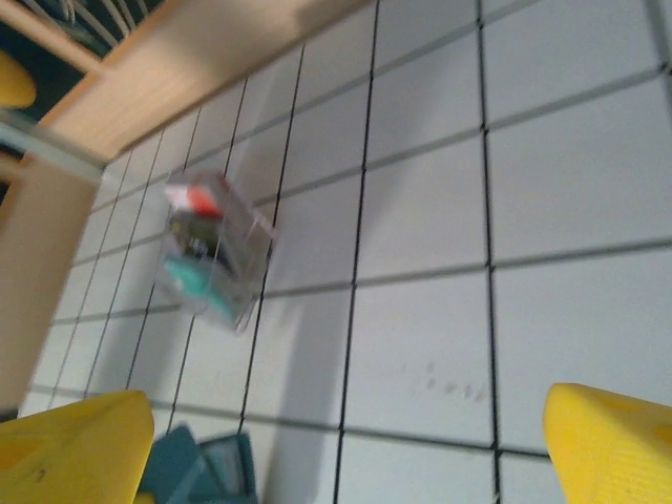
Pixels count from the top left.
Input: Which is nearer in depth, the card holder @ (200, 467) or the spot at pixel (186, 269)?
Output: the card holder @ (200, 467)
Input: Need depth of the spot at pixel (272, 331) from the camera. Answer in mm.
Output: 343 mm
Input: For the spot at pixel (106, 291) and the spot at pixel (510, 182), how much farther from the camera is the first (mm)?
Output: 319 mm
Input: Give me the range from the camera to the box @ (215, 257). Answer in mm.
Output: 338 mm
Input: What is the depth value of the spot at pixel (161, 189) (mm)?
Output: 580 mm
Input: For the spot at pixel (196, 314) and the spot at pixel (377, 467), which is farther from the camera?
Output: the spot at pixel (196, 314)
